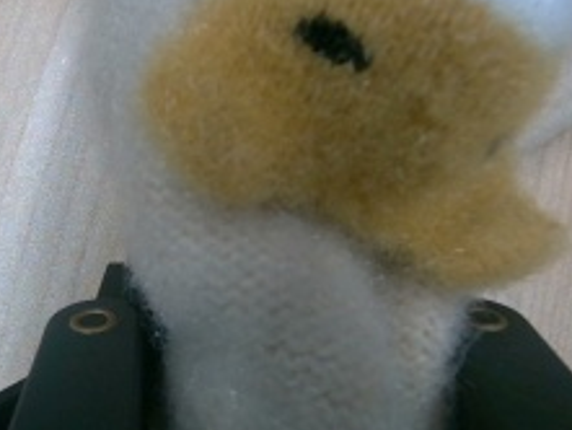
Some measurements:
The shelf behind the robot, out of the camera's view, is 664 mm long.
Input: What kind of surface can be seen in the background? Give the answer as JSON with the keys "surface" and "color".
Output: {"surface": "wood-grain surface", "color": "light beige"}
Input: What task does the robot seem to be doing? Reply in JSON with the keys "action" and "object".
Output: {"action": "grasping or holding", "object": "soft fuzzy item in white and tan"}
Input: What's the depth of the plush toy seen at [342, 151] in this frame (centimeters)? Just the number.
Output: 6.9
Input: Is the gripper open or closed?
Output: Open, around the soft item
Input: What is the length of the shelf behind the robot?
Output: The shelf behind the robot is 664 mm long.
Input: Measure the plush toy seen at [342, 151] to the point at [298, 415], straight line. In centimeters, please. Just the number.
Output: 3.1
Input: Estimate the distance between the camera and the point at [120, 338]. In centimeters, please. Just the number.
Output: 7.4
